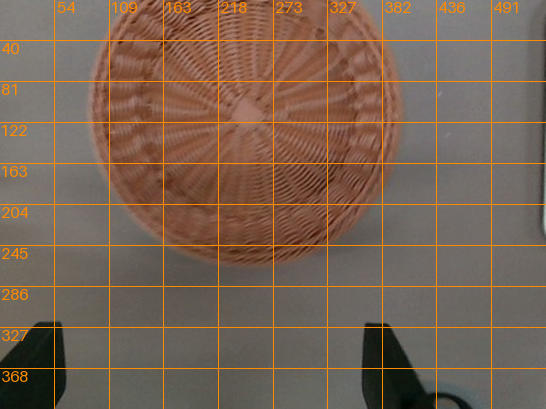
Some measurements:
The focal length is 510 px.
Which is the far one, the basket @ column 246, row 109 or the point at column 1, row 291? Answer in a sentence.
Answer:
Between the basket @ column 246, row 109 and the point at column 1, row 291, the one lying at greater depth is the point at column 1, row 291.
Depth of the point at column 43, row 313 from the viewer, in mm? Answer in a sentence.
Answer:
From the lens, the point at column 43, row 313 is about 596 mm away.
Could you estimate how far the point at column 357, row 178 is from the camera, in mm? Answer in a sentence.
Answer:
In this image, the depth of the point at column 357, row 178 is roughly 500 mm.
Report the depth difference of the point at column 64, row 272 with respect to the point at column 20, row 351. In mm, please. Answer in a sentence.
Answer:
From the camera, the point at column 64, row 272 is more distant than the point at column 20, row 351 by 451 mm.
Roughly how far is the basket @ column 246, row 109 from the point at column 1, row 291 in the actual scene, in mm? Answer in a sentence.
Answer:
The basket @ column 246, row 109 and the point at column 1, row 291 are 360 mm apart.
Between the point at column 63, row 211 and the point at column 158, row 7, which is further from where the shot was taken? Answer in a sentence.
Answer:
Between the point at column 158, row 7 and the point at column 63, row 211, the one lying at greater depth is the point at column 63, row 211.
